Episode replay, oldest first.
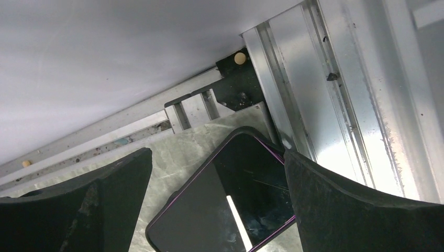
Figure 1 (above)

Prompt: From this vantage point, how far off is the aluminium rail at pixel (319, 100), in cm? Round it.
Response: 14 centimetres

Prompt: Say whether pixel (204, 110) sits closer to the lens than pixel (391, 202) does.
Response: nope

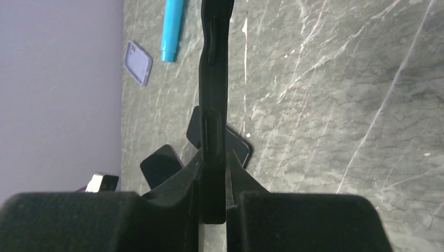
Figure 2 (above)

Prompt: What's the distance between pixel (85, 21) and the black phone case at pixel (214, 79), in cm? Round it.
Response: 76 centimetres

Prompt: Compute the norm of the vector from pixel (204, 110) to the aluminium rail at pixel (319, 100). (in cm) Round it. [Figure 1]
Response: 9 centimetres

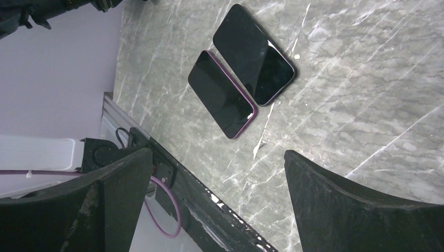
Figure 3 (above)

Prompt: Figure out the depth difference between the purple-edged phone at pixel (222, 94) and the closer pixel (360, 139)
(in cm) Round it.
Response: 12 centimetres

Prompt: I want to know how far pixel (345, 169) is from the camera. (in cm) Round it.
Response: 25 centimetres

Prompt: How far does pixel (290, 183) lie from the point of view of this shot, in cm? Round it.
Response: 14 centimetres

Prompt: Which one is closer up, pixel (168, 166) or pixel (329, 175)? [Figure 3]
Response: pixel (329, 175)

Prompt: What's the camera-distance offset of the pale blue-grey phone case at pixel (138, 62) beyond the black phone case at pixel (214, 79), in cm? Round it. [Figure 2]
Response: 51 centimetres

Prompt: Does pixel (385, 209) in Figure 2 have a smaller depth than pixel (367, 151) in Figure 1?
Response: nope

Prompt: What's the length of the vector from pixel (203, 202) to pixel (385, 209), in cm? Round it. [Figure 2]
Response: 20 centimetres

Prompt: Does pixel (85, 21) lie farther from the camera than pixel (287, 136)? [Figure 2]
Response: yep

